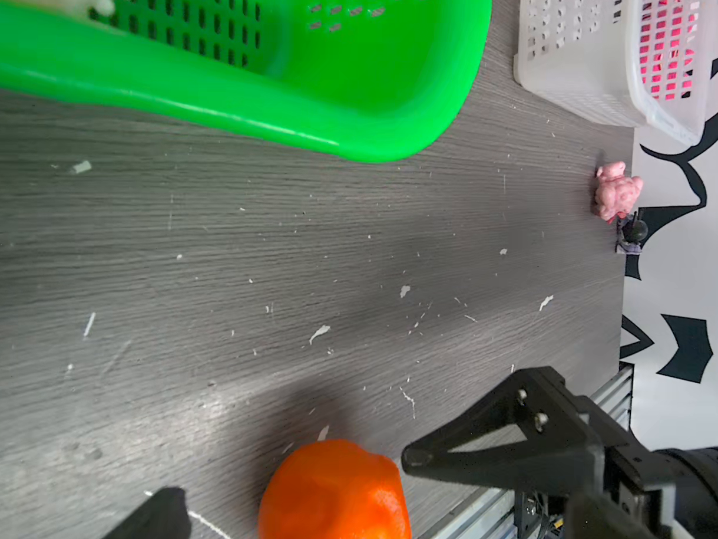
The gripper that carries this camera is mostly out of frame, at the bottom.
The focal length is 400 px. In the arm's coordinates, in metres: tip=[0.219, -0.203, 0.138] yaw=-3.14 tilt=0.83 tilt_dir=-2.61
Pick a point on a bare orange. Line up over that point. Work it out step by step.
Bare orange: pixel (334, 529)
Going straight down, the gripper lands at: (188, 388)
Offset right in the image: about 0.039 m
Offset up in the image: about -0.053 m
Image right, in the arm's axes = (cos(yaw), sin(yaw)) = (cos(-3.14), sin(-3.14)) = (-1.000, -0.002)
Image up, in the arm's axes = (-sin(yaw), cos(yaw)) = (0.002, -1.000)
Move = offset right * image right + offset up * image up = 0.039 * (-1.000, -0.002) + (-0.053) * (0.002, -1.000) = (-0.039, 0.053) m
New position = tip + move = (0.219, -0.203) + (-0.039, 0.053) = (0.180, -0.150) m
Distance to move = sqrt((-0.039)^2 + 0.053^2) = 0.066 m
Lined up before the move (within 0.02 m)? 0.066 >= 0.02, so no
